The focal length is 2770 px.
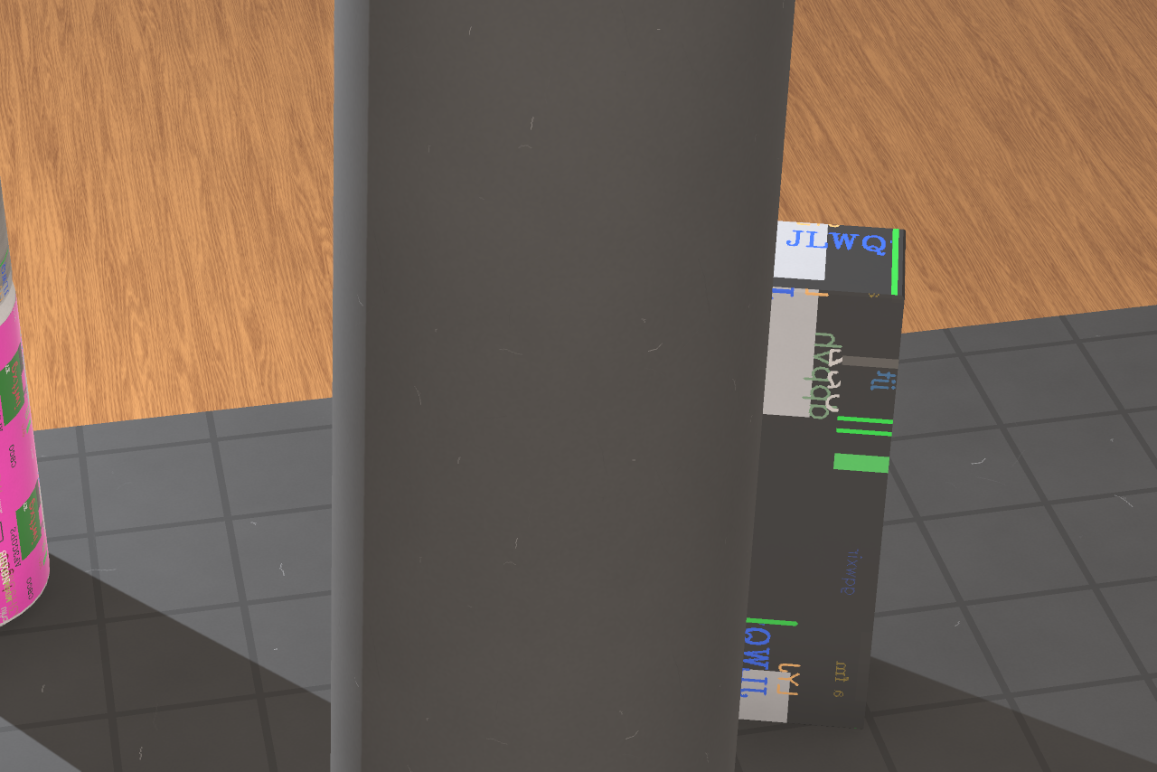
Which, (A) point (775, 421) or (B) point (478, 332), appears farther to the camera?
(A) point (775, 421)

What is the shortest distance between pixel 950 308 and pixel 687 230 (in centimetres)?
211.4

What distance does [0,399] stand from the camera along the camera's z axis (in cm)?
89.2

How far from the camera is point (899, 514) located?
0.997 meters

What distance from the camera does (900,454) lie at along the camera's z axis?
1.027m

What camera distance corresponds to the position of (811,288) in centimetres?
80.8

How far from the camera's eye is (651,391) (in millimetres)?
400

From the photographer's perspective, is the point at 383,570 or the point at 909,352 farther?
the point at 909,352

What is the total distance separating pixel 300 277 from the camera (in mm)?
2510

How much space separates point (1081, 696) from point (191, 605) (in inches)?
11.93

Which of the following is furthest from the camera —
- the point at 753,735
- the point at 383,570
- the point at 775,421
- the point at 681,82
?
the point at 753,735

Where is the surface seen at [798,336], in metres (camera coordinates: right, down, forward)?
(0.065, -0.015, 0.817)

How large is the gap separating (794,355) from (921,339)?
0.912 ft

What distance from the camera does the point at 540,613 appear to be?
0.412 metres

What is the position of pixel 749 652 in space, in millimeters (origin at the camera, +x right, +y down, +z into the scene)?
(55, 86, 889)

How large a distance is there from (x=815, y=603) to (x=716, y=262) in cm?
48.7

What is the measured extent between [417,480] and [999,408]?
26.30 inches

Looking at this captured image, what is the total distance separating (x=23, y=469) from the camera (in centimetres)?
91.6

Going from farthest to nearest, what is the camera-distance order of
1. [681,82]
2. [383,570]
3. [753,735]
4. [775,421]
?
1. [753,735]
2. [775,421]
3. [383,570]
4. [681,82]

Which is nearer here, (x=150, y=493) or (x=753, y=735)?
(x=753, y=735)

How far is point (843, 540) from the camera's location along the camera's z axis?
0.859 metres

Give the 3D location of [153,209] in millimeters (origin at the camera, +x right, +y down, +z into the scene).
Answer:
(-400, -166, 2605)

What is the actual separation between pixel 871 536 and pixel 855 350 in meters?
0.070
